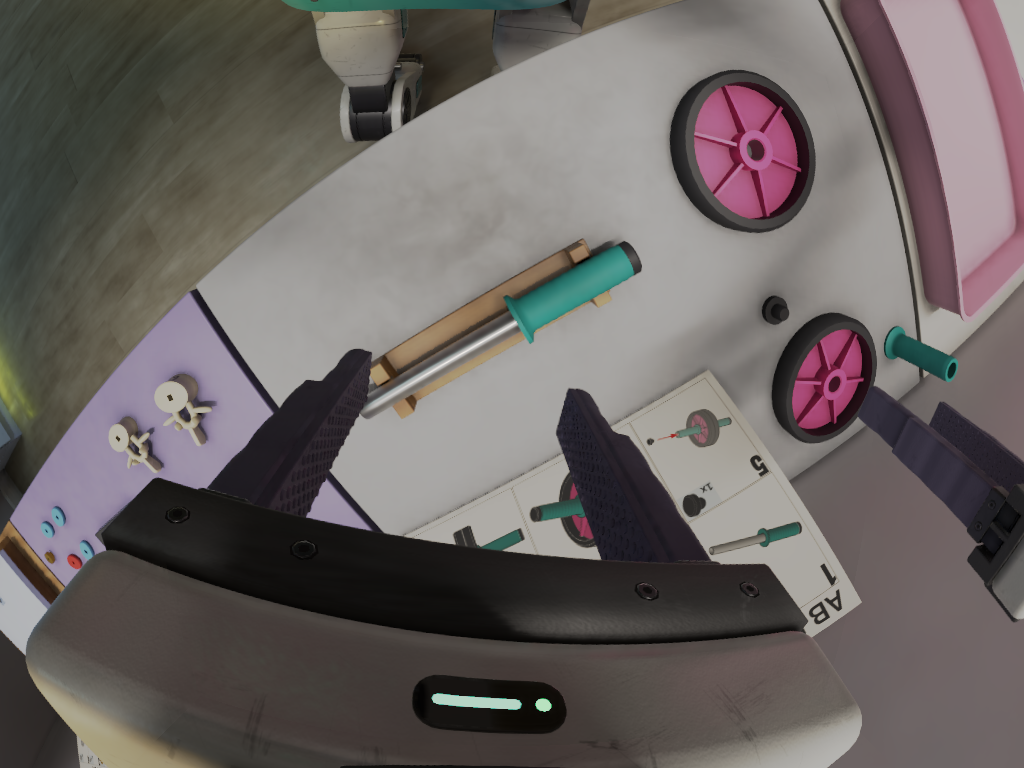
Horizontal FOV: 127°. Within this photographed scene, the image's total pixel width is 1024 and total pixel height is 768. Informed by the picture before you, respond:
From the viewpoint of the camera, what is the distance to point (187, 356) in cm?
43.6

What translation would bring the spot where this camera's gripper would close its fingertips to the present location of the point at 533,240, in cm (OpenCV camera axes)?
(4.1, -14.2, 22.0)

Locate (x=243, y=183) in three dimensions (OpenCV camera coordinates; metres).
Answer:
(-0.752, -0.561, 1.055)

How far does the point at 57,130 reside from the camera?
85.6 cm

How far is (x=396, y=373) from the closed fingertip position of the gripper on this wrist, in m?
0.27

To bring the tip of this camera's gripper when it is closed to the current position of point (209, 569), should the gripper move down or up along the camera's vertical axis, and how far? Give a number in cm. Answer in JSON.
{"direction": "down", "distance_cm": 2.3}

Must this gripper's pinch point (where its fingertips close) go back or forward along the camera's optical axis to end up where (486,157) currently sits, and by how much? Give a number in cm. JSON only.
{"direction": "forward", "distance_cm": 18.7}

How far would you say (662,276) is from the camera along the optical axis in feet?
1.48

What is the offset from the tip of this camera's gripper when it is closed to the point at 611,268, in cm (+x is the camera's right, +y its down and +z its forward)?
(10.8, -10.6, 18.5)

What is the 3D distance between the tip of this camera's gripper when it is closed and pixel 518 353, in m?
0.27

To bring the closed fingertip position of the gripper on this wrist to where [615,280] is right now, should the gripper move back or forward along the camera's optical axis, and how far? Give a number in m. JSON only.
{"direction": "forward", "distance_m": 0.191}

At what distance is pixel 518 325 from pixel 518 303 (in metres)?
0.02

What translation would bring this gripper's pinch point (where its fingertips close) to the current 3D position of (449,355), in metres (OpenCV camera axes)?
(-0.037, -0.030, 0.210)

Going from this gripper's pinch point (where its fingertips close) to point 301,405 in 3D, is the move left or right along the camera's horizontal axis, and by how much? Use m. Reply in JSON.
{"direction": "left", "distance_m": 0.045}

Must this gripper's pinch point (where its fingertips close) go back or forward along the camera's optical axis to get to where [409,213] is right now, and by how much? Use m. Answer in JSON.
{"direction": "forward", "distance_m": 0.200}

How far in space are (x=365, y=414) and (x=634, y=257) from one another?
0.29m

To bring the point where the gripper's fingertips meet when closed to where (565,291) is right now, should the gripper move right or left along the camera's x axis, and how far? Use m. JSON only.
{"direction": "right", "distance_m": 0.067}

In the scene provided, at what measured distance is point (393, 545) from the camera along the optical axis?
0.07 metres

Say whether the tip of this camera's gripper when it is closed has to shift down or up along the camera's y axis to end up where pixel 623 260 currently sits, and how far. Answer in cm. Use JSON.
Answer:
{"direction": "up", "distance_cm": 11.4}

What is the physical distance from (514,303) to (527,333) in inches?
1.15
